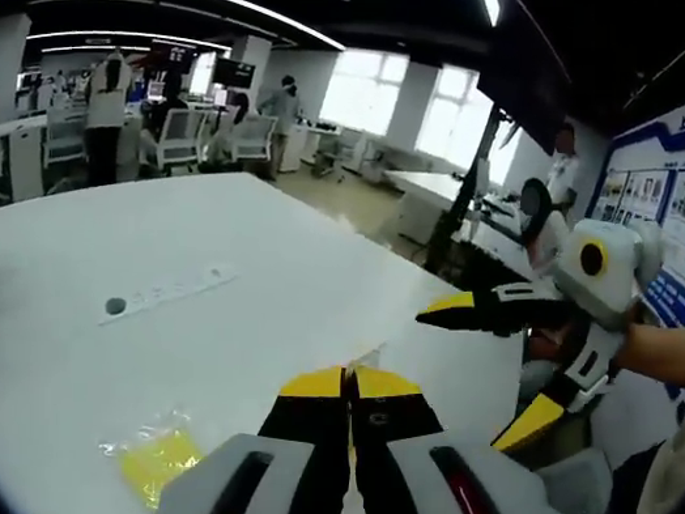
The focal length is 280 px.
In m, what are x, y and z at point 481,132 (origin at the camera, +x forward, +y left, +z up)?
(3.889, -2.343, 2.054)

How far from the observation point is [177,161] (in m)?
2.13

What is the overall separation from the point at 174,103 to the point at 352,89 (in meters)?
3.91

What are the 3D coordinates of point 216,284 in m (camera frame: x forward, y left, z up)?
(0.478, 0.235, -0.054)

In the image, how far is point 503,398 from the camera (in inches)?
15.64

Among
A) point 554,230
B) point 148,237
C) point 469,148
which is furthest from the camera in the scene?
point 469,148

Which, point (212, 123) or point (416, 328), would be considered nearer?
point (416, 328)

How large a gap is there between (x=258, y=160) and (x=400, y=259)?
9.015 ft

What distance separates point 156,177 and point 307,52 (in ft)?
16.08

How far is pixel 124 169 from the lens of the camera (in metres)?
2.01

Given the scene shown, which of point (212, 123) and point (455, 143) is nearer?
point (212, 123)

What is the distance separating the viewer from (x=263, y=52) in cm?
503.2

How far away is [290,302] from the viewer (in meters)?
0.50

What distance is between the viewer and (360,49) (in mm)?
4477

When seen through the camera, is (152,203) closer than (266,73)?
Yes

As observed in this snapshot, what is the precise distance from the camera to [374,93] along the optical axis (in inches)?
181.40

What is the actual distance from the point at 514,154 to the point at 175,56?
4908mm

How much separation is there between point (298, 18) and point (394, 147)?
294.7cm

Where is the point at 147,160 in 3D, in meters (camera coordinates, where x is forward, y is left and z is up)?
(2.058, 1.894, 0.887)

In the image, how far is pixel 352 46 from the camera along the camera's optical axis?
4.52m

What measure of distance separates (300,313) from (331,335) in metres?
0.07

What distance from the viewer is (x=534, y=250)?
1.44 meters

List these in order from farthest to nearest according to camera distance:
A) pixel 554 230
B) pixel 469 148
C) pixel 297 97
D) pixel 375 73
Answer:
pixel 375 73, pixel 469 148, pixel 297 97, pixel 554 230
